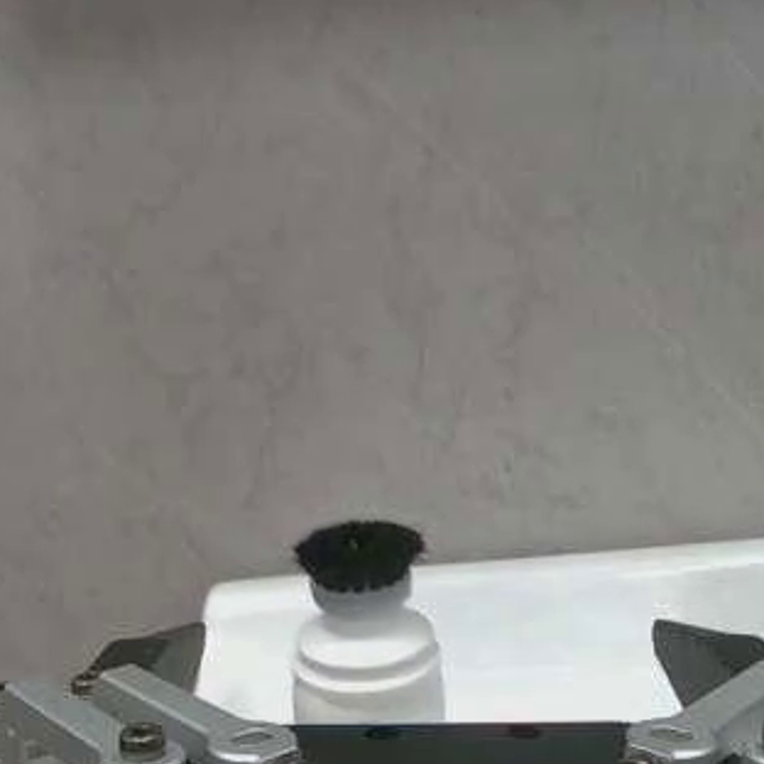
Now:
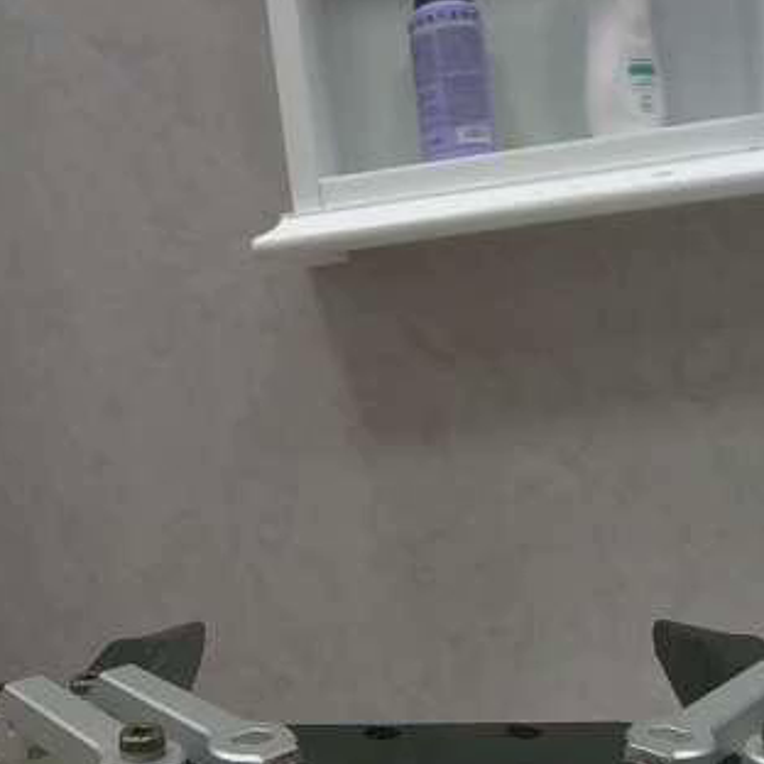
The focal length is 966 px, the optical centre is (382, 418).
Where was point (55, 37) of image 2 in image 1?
out of view
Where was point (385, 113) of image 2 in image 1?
out of view
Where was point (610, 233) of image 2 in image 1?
out of view
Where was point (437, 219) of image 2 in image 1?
out of view
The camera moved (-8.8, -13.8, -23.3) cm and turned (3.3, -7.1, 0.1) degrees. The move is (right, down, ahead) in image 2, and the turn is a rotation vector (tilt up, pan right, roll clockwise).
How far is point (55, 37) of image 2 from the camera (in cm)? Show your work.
Match in image 1: out of view, so can't triangulate
Estimated depth ≈ 65.9 cm
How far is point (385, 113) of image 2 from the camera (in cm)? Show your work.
Match in image 1: out of view, so can't triangulate
Estimated depth ≈ 61.4 cm
